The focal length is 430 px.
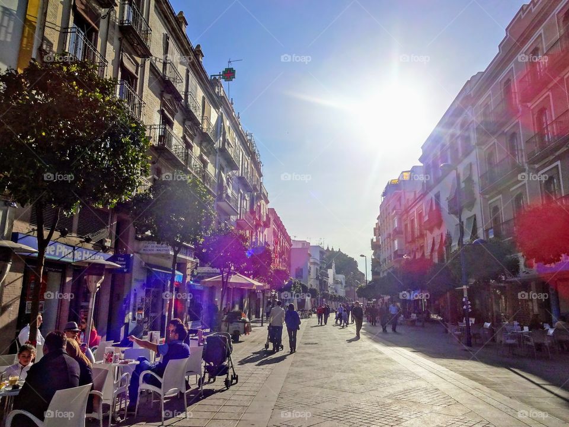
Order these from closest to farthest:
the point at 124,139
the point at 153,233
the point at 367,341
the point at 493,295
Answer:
the point at 124,139, the point at 153,233, the point at 367,341, the point at 493,295

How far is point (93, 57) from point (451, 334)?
777 inches

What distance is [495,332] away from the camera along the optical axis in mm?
18344

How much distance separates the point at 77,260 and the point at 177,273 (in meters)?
9.19

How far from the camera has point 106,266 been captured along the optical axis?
540 inches

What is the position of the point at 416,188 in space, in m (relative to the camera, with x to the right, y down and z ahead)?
(15.39, -2.94, 50.22)

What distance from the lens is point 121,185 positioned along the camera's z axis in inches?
275

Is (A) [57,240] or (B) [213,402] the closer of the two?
(B) [213,402]

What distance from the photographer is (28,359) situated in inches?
219

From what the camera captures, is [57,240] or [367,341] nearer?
[57,240]

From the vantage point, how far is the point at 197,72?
24.5 m

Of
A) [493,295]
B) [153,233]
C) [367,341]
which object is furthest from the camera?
[493,295]

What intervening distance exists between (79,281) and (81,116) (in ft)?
29.9

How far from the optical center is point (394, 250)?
57438 millimetres

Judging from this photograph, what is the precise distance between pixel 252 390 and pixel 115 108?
221 inches

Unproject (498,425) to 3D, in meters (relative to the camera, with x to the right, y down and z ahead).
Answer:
(2.91, 2.88, 5.85)

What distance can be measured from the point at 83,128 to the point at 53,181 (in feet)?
2.92

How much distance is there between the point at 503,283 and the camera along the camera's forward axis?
23297 mm

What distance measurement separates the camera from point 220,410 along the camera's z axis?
6.71m

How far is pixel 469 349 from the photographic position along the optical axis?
15773 millimetres

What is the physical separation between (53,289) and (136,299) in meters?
4.96

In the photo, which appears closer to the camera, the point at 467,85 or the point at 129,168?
the point at 129,168

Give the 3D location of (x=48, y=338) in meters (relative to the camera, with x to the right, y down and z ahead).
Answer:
(-2.45, 1.30, 4.48)
